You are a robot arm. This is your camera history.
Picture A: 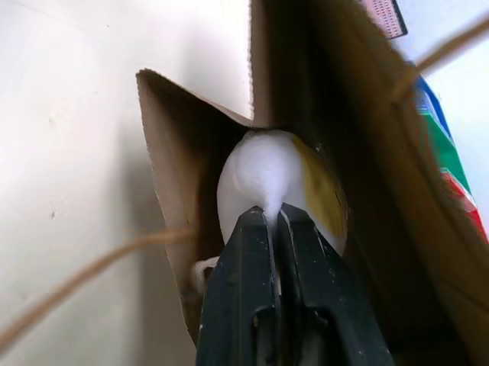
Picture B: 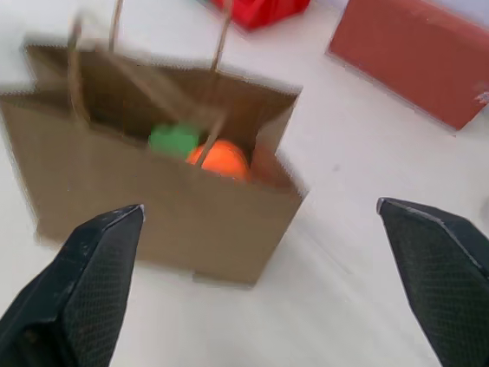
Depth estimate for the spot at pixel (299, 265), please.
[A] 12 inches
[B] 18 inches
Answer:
A
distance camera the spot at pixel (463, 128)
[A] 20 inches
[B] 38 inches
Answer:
A
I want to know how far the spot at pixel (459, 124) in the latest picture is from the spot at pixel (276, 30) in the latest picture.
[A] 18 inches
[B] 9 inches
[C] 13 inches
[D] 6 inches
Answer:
C
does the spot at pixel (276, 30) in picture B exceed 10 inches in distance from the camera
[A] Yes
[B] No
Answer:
A
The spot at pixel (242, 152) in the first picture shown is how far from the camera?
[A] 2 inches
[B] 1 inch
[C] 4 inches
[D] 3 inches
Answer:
C
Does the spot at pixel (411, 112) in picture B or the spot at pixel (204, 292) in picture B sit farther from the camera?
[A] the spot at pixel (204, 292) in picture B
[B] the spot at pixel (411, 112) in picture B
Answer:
B
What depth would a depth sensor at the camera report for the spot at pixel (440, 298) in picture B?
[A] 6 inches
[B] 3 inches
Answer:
B
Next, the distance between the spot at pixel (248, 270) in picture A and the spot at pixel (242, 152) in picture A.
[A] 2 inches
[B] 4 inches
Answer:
A
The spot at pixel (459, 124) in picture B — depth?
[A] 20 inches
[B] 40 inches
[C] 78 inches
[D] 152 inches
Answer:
A
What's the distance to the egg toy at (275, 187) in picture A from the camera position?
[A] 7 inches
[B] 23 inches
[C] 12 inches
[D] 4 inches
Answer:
D
